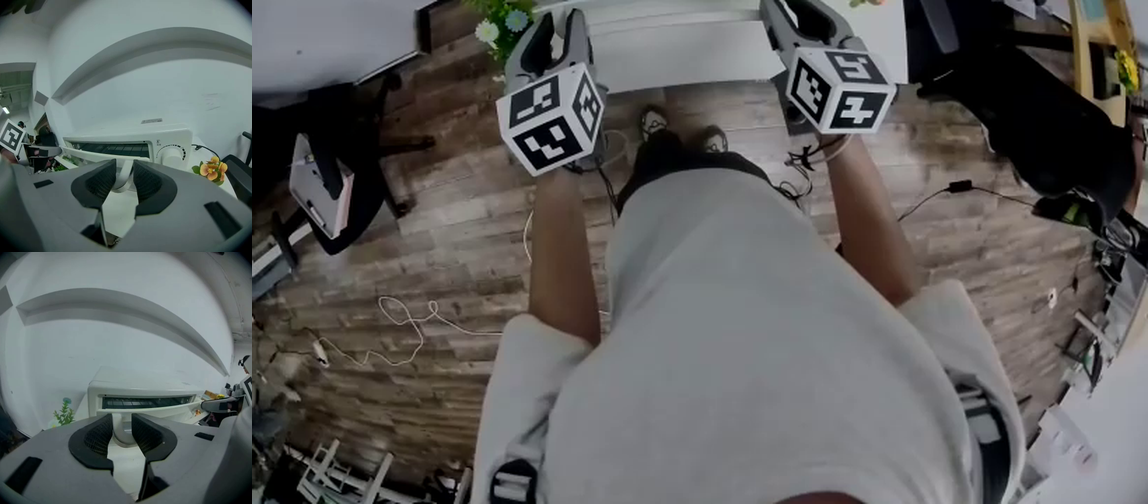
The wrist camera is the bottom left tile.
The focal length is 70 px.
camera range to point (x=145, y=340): 0.56 m
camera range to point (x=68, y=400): 0.22 m
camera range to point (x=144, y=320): 0.51 m
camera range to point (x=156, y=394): 0.16 m
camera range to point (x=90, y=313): 0.40 m
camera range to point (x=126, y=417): 0.11 m
